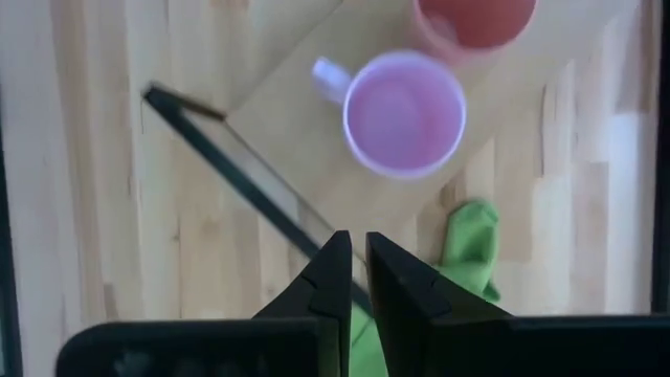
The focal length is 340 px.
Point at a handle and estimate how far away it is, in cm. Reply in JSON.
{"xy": [331, 76], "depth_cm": 25.2}
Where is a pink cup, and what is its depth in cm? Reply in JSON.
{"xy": [401, 100], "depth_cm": 32.9}
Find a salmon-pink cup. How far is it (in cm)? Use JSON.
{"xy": [464, 27], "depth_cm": 30.4}
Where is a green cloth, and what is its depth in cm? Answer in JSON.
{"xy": [471, 244], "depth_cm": 36.5}
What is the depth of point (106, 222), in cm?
37.9
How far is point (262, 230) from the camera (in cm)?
38.2
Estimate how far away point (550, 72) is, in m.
0.332
